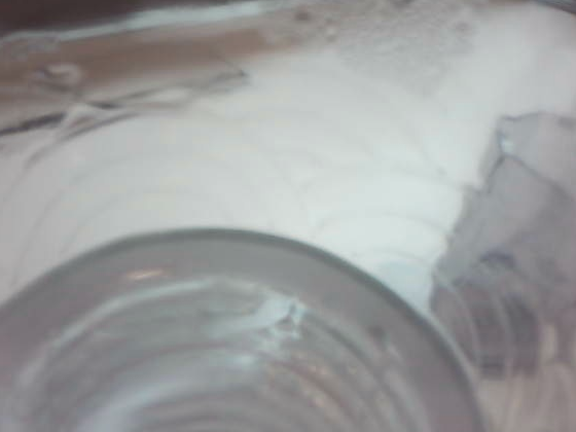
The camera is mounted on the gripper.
Q1. How far into the scene is the spot at column 443, row 146, counting from the camera? Tell me briefly.
A1. Roughly 39.8 cm.

Q2. How far into the scene is the spot at column 476, row 30, counting from the camera? Tell me briefly.
A2. Roughly 69.2 cm.

Q3. How far into the scene is the spot at column 379, row 134, counting from the camera? Tell me briefly.
A3. Roughly 39.8 cm.

Q4. How far into the scene is the spot at column 216, row 81, counting from the camera? Tell me briefly.
A4. Roughly 43.2 cm.

Q5. How far into the scene is the spot at column 386, row 48, counting from the camera? Tell me briefly.
A5. Roughly 57.4 cm.

